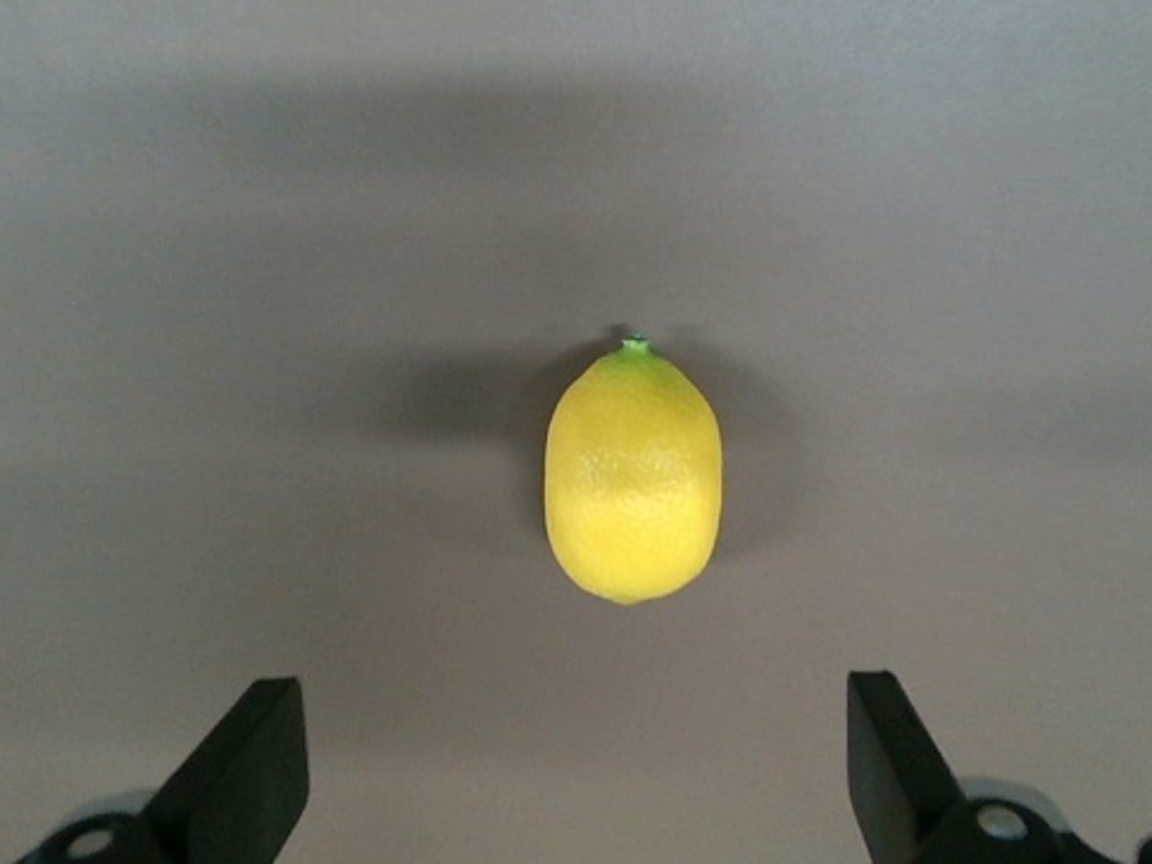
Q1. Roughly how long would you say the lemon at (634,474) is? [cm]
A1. ~9.1 cm

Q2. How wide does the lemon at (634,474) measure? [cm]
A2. ~5.8 cm

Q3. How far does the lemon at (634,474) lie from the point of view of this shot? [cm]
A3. ~29.0 cm

